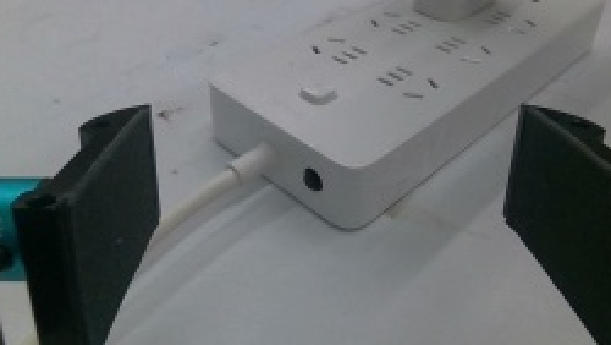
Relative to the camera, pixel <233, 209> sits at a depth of 20.4cm.
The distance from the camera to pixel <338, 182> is 18.4cm.
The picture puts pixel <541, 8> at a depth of 27.9cm.
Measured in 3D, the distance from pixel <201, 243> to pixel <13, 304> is 6.3cm.
